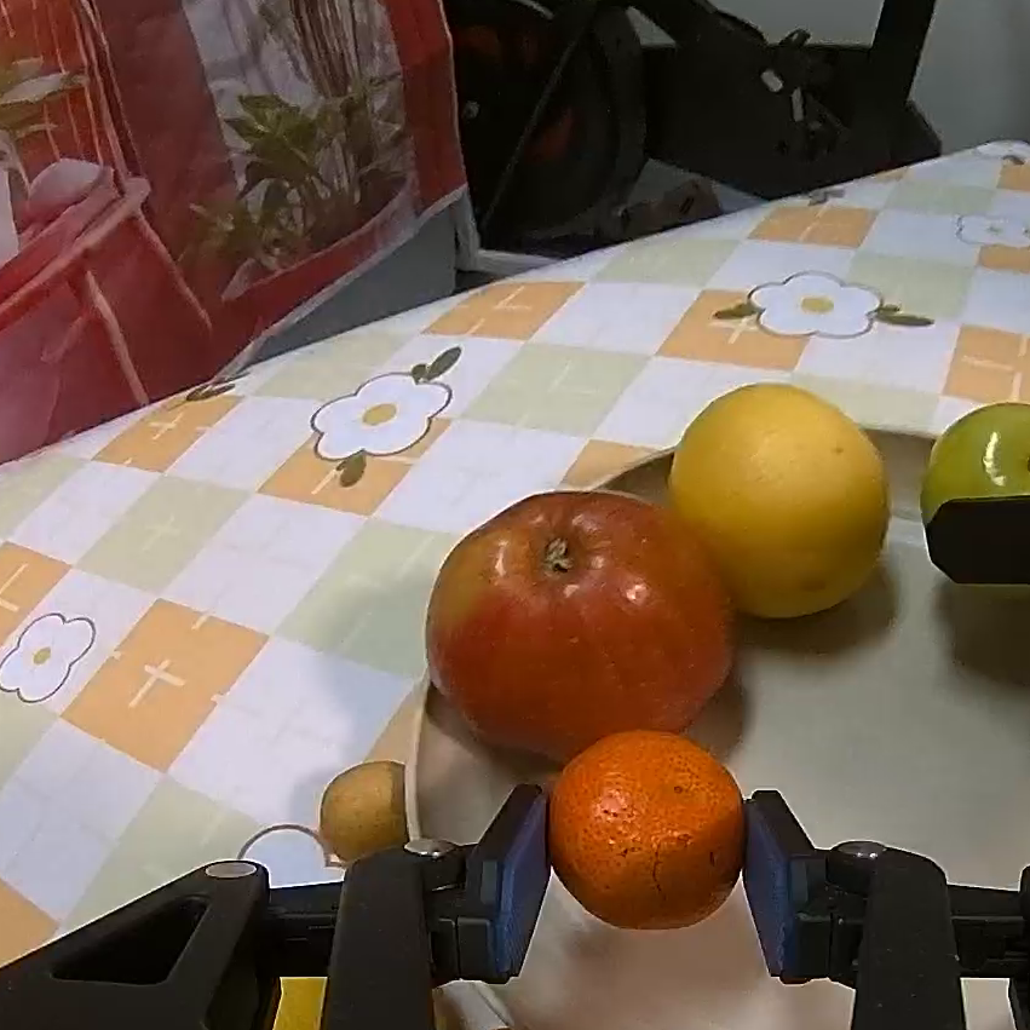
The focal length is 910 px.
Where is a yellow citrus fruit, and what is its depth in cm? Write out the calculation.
Position in the image: (778, 517)
Edges: (720, 396), (851, 596)
Span in the image = √((851 - 720)² + (596 - 396)²) = 239 px
True span ≈ 5.8 cm
Distance = focal length × true span / span in the image = 910 × 5.8 / 239 = 22.1 cm
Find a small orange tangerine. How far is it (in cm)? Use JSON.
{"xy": [649, 828], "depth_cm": 13.7}
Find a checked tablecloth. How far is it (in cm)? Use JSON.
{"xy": [92, 626], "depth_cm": 27.0}
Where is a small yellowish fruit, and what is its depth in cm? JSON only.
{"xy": [364, 810], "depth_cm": 19.1}
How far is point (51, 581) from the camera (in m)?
0.288
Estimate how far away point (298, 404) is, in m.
0.345
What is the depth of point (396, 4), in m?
0.919
